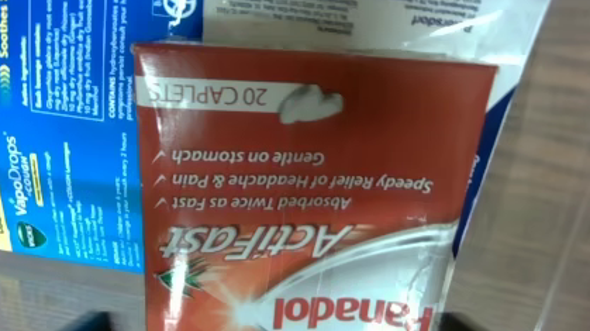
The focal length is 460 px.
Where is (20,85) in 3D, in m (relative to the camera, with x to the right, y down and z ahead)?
(-0.083, -0.024, 0.134)

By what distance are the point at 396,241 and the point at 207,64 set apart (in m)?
0.06

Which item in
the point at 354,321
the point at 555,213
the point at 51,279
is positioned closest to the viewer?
the point at 354,321

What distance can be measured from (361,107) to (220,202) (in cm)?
3.5

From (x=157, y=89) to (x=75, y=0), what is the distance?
0.202ft

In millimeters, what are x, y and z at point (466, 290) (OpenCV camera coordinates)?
(69, 51, 187)

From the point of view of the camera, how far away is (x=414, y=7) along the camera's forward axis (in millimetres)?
112

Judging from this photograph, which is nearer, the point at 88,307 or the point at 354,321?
the point at 354,321

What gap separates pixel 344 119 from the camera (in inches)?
3.66

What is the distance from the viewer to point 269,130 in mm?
92

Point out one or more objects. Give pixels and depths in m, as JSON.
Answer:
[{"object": "blue box", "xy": [47, 88], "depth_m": 0.133}]

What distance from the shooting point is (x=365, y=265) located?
10.7 cm

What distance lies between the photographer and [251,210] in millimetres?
98

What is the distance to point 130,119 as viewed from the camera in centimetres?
13.4

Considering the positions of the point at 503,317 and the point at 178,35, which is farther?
the point at 503,317

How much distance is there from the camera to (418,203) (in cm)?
10.1

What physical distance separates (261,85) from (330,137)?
0.02m

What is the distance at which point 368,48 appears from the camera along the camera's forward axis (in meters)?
0.12
